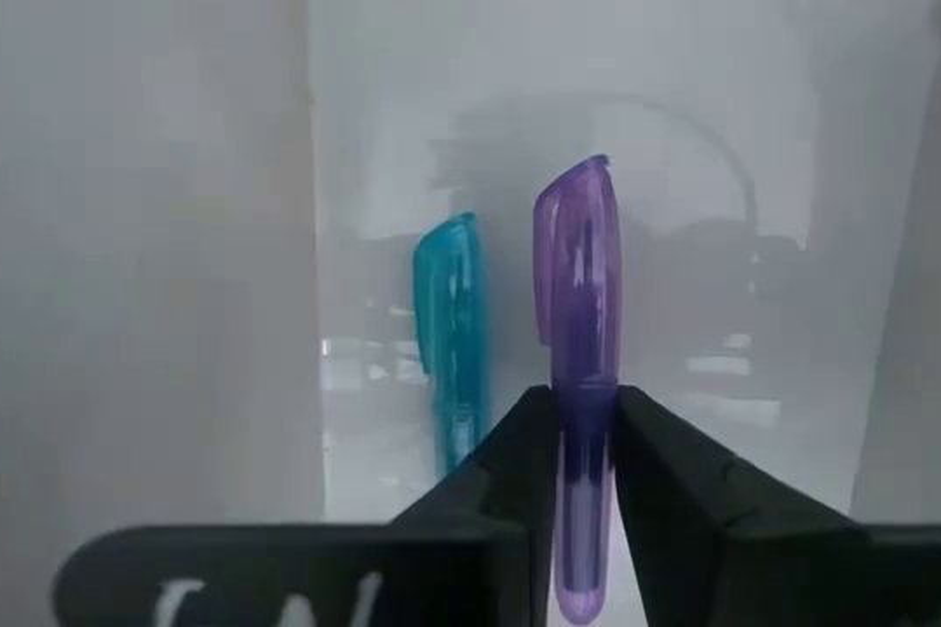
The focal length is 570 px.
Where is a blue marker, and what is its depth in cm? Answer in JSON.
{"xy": [448, 267], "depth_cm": 11.4}
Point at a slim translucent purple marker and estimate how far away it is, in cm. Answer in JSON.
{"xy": [575, 234], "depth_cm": 9.5}
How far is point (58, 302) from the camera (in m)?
0.121
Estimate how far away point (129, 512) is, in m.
0.134
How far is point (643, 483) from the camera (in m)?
0.082
